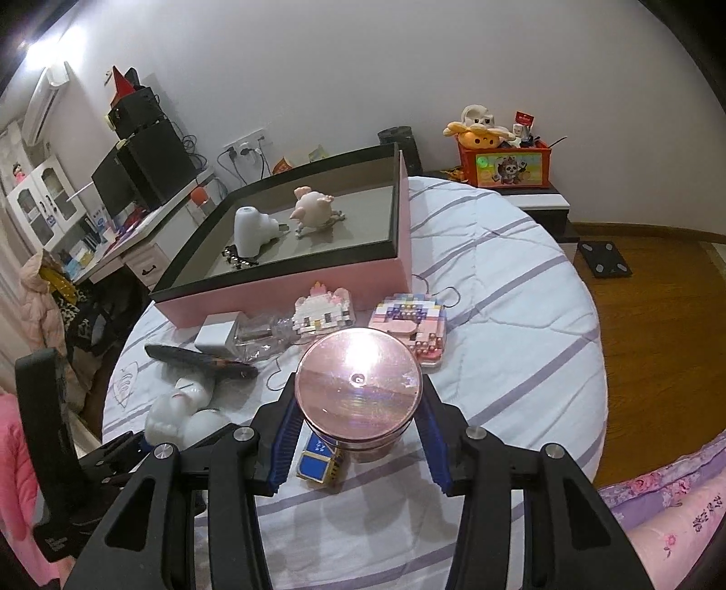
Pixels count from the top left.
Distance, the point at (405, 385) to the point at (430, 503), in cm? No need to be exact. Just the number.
8
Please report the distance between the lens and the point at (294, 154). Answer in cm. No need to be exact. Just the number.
107
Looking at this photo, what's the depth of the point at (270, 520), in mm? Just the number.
128
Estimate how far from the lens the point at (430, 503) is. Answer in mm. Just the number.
116
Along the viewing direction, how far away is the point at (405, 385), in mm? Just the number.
96
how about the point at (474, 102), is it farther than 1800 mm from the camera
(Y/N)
N
